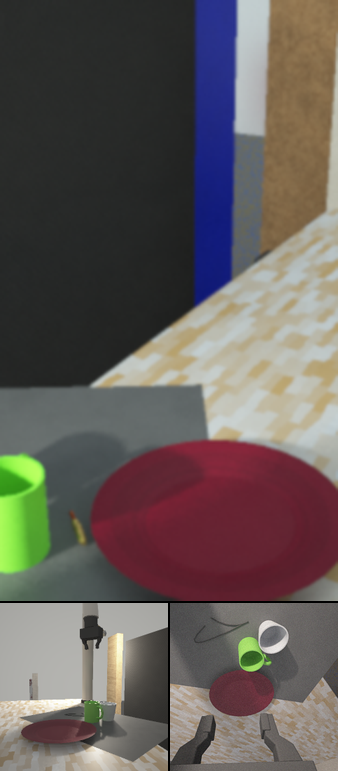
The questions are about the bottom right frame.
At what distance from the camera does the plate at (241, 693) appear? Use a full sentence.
The distance between the camera and the plate at (241, 693) comes out to 56.6 cm.
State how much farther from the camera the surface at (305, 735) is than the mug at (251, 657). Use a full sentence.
Seen from the camera, the surface at (305, 735) lies further off than the mug at (251, 657) by about 41.6 cm.
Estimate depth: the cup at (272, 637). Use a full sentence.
The camera sees the cup at (272, 637) at a depth of 42.1 cm.
